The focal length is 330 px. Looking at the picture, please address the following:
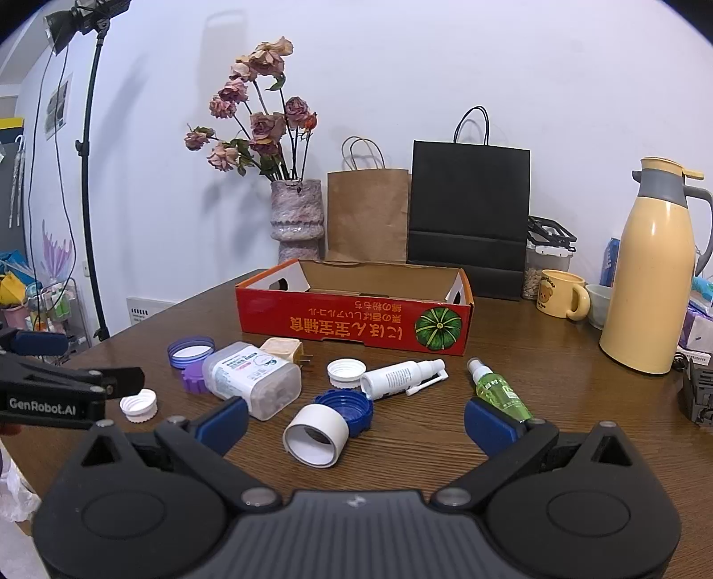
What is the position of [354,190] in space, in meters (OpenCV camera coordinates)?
(-0.010, -0.311, 0.741)

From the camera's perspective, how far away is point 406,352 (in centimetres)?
42.5

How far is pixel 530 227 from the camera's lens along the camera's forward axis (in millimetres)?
615

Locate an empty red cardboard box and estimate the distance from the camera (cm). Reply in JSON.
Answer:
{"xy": [357, 319], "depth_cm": 42.6}

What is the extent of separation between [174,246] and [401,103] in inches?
34.36

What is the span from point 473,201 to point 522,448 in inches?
25.41

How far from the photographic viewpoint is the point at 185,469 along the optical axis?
6.4cm

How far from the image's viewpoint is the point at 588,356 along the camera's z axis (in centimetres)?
40.7

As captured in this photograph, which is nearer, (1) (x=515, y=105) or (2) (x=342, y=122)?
(1) (x=515, y=105)

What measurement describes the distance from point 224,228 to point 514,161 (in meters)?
0.822

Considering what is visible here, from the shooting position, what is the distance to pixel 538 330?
0.501 m

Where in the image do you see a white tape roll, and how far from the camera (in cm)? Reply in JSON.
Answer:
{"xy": [317, 437], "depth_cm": 24.5}

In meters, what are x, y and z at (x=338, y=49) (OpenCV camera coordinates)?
(-0.052, -0.723, 0.656)

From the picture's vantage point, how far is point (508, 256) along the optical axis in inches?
24.76

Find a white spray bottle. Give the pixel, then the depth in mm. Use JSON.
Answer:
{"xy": [401, 377], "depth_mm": 325}

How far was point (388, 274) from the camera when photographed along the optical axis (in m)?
0.625

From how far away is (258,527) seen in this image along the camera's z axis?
0.045 meters

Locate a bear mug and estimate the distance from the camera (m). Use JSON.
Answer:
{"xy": [559, 294], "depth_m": 0.546}

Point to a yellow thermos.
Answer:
[655,276]

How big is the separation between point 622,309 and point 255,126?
748 mm

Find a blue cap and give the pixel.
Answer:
(346, 410)

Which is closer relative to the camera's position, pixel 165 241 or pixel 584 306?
pixel 584 306
